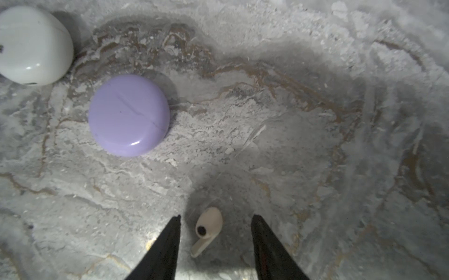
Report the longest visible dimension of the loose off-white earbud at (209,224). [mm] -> About 32 mm
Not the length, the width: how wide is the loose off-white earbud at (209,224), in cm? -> About 1.5 cm
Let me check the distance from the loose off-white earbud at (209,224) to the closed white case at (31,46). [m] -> About 0.154 m
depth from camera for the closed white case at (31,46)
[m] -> About 0.099 m
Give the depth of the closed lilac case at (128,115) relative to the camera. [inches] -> About 3.7 in
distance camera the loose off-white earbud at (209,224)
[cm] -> About 9.8 cm
